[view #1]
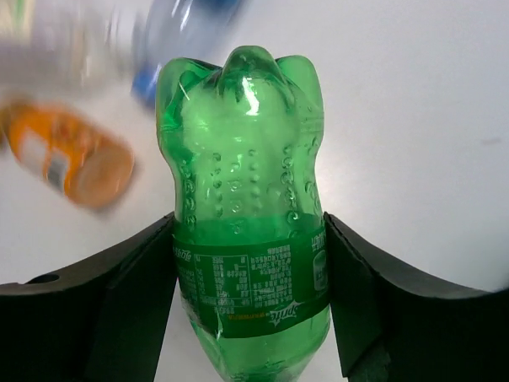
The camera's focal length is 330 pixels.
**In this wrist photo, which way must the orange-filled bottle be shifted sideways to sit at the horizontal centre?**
right

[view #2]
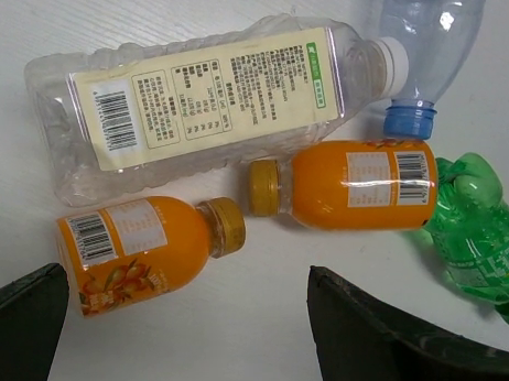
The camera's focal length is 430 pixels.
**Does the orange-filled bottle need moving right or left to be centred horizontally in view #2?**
right

